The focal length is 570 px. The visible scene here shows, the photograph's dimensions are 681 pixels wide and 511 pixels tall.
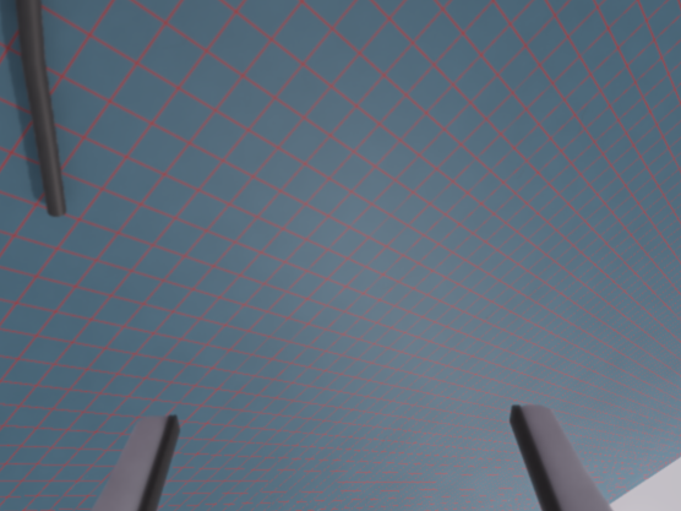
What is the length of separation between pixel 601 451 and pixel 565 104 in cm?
53.8

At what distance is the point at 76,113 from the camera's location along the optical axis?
129 millimetres

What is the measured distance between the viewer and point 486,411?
379 mm

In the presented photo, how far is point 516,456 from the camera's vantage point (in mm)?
488

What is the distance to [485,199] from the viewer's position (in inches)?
8.46

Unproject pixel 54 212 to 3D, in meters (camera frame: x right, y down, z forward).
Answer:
(-0.069, -0.010, 0.139)

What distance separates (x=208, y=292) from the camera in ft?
0.615

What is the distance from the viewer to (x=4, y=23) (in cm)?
11.1

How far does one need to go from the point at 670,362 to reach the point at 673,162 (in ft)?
0.960

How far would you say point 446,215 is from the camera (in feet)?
0.695

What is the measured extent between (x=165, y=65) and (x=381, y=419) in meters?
0.239

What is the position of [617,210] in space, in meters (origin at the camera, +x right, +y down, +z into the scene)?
(0.126, -0.021, 0.263)

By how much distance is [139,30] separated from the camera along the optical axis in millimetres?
122

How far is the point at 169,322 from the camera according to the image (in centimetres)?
19.0

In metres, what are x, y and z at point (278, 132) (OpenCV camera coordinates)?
(-0.017, -0.033, 0.155)
